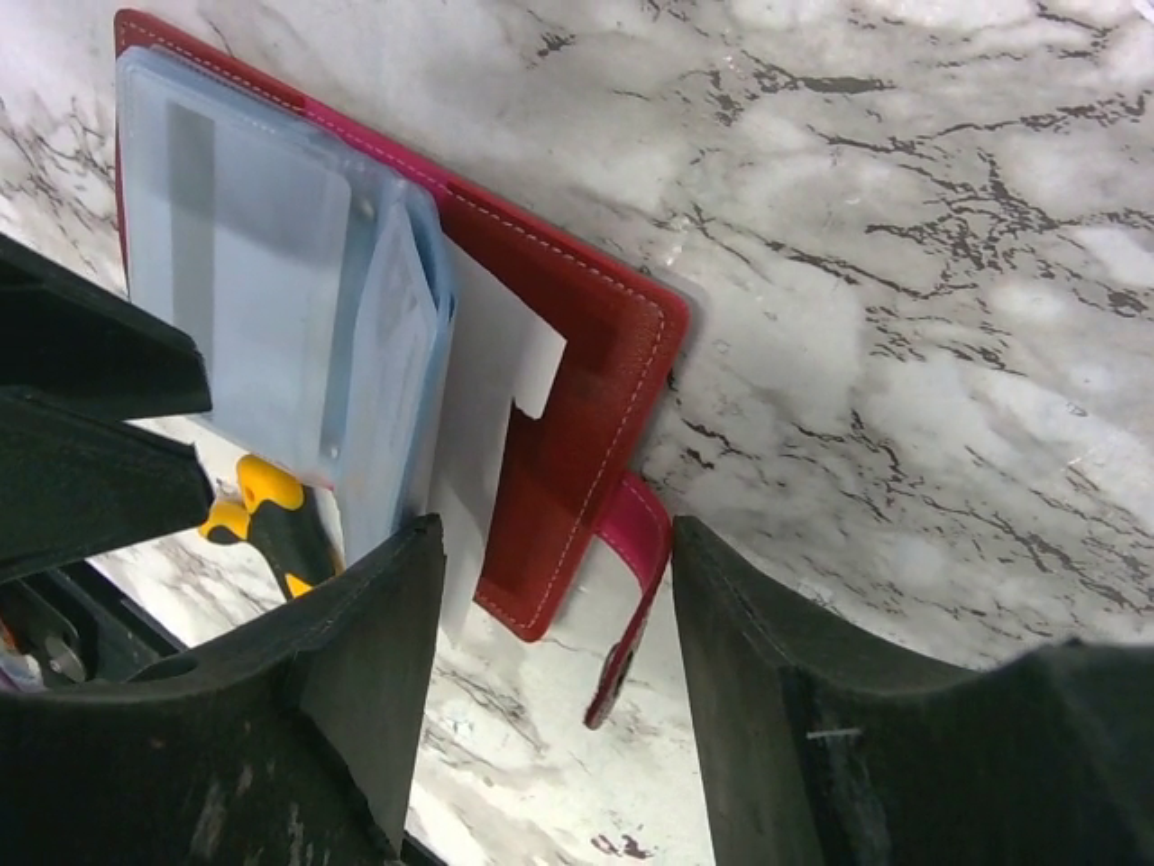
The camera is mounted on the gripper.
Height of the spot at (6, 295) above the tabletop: 7.4 centimetres.
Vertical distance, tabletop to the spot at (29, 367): 7.3 centimetres.
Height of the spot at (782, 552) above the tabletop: 0.0 centimetres.
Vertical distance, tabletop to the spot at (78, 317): 6.6 centimetres.
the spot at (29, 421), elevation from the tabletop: 8.7 centimetres.
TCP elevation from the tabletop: 2.2 centimetres.
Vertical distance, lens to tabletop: 12.9 centimetres.
